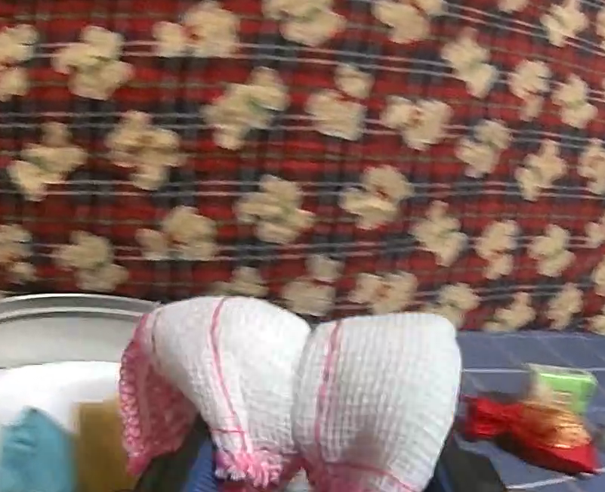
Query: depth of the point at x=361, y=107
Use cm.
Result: 46.0 centimeters.
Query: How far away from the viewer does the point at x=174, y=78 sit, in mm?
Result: Somewhere near 407 millimeters.
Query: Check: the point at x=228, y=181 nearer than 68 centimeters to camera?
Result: Yes.
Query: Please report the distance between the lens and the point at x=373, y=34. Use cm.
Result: Somewhere near 43.5 centimeters.
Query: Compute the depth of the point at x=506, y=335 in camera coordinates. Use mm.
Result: The depth is 568 millimeters.
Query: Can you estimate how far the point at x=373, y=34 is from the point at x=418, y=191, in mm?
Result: Straight line: 181 millimeters.
